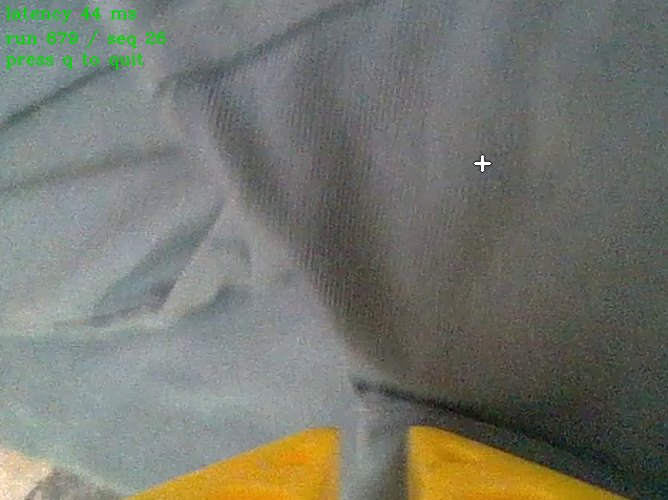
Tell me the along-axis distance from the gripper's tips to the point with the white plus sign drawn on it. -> 2.3 centimeters.
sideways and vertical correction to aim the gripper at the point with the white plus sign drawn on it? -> 1.8 centimeters to the right / 4.3 centimeters up.
